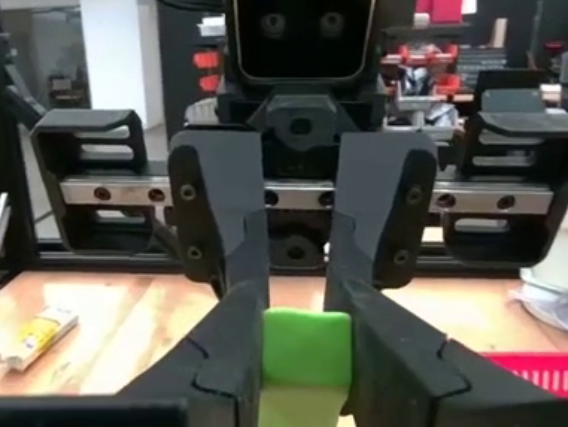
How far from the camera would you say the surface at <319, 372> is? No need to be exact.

About 9 centimetres from the camera.

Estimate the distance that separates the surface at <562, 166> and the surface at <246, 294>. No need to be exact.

Best guess: 13 centimetres.

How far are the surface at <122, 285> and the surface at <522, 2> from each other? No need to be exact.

Best guess: 368 centimetres.

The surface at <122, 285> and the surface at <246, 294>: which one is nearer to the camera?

The surface at <246, 294>.

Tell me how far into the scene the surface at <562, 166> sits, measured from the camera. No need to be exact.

17 centimetres.

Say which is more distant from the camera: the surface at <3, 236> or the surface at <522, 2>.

That's the surface at <522, 2>.

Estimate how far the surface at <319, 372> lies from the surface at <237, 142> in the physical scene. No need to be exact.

It comes to 9 centimetres.

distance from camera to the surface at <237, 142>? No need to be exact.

Depth: 15 centimetres.

